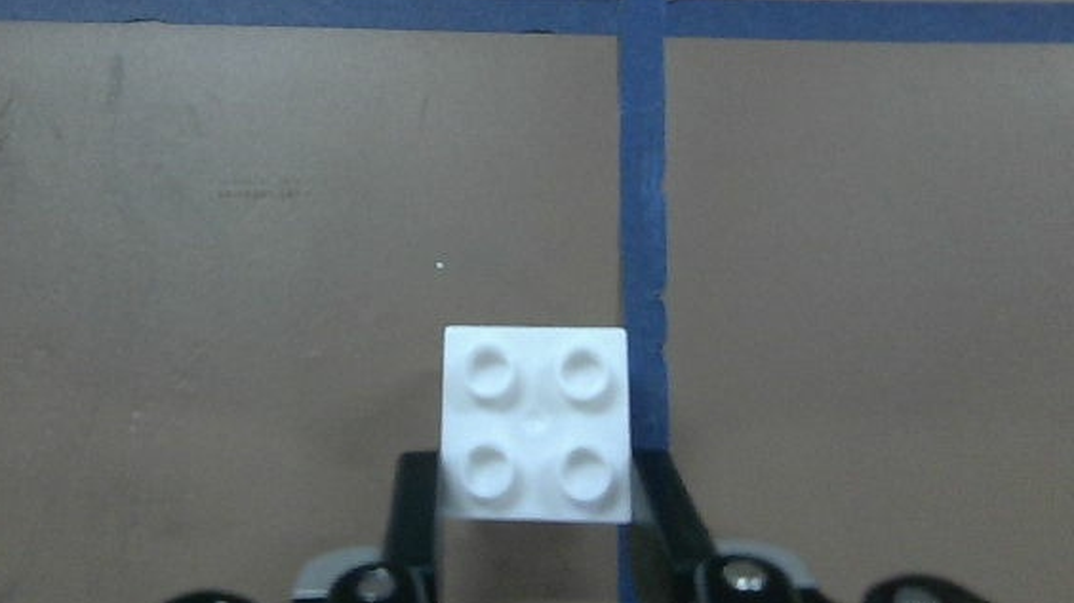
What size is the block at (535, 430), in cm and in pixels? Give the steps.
Real size ≈ 3.2 cm
Endpoints: (534, 519), (537, 327)
Size in pixels = sqrt((537 - 534)^2 + (519 - 327)^2) = 192 px
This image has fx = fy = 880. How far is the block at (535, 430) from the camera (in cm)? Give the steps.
Distance from the camera = focal length * real size / size in pixels = 880 * 3.2 / 192 = 14.7 cm
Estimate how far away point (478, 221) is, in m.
0.19
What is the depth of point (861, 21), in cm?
19.8
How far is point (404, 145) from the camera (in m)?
0.20
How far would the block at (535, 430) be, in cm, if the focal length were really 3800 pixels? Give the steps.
Distance from the camera = focal length * real size / size in pixels = 3800 * 3.2 / 192 = 63.3 cm
